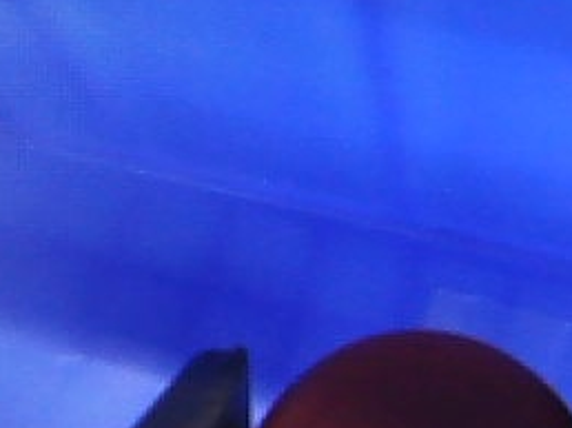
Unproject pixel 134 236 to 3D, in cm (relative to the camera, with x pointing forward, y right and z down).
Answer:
(23.7, -3.2, 0.4)

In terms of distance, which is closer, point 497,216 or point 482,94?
point 482,94

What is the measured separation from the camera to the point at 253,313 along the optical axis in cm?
22.8

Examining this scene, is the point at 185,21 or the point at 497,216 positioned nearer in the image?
the point at 185,21

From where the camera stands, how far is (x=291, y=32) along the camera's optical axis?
0.155m

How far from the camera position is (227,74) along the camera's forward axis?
0.577 ft

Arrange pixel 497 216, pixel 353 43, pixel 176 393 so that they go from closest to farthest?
pixel 176 393, pixel 353 43, pixel 497 216

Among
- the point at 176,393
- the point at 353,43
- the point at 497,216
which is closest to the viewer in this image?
the point at 176,393

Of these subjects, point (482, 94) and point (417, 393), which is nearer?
point (417, 393)

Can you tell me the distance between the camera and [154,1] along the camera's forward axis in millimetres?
160

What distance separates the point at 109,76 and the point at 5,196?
0.065 m

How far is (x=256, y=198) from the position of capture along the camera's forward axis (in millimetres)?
231

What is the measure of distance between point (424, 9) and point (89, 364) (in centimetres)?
12.4

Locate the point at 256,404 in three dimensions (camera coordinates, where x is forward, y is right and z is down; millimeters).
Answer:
(222, -6, 38)

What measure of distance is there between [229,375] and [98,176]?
14.0 centimetres

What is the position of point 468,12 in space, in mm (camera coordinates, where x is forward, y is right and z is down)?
(134, 23, -25)

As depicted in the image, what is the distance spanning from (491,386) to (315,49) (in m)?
0.067

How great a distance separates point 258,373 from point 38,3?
0.089 m

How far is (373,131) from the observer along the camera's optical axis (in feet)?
0.584

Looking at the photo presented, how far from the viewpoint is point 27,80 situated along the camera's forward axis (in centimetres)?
20.6

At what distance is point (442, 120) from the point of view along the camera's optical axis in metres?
0.165

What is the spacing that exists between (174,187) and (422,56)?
9.8 centimetres

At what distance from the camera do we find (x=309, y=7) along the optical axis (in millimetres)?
146
